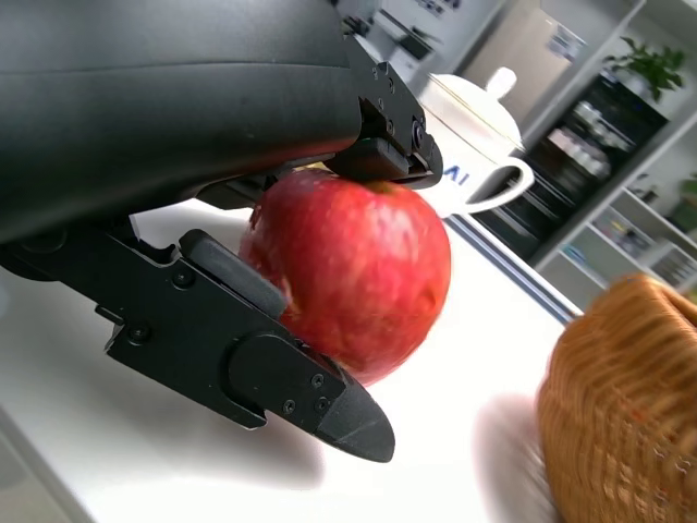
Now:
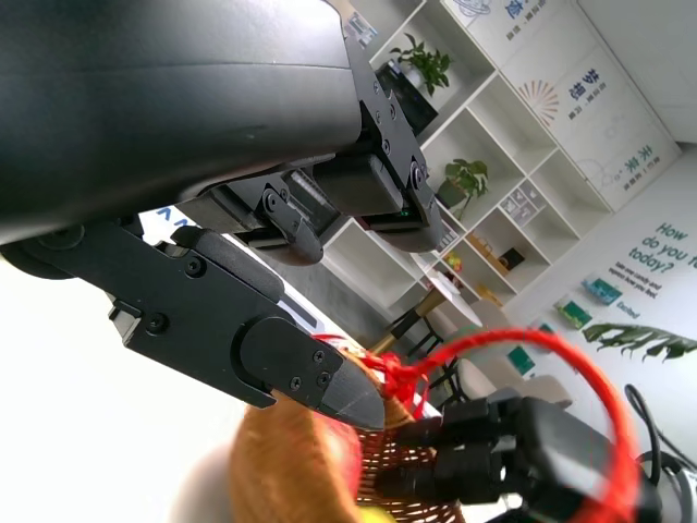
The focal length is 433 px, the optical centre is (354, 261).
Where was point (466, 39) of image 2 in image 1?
out of view
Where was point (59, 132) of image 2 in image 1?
on the gripper
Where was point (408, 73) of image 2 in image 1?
[627, 80]
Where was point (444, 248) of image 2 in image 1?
[683, 283]
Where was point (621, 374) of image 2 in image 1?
out of view
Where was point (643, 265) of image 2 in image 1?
out of view
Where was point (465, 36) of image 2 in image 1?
out of view
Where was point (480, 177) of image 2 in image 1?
out of view
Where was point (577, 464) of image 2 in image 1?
out of view
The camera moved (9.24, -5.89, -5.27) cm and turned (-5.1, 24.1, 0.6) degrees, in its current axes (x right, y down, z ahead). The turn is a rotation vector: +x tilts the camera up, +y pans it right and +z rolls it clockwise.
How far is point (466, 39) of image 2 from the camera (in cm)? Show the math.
Same point in image 1: out of view, so can't triangulate
Estimated depth: about 303.0 cm
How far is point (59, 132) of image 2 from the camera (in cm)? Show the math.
Same point in image 1: it moves with the camera, so can't triangulate
Estimated depth: about 5.0 cm
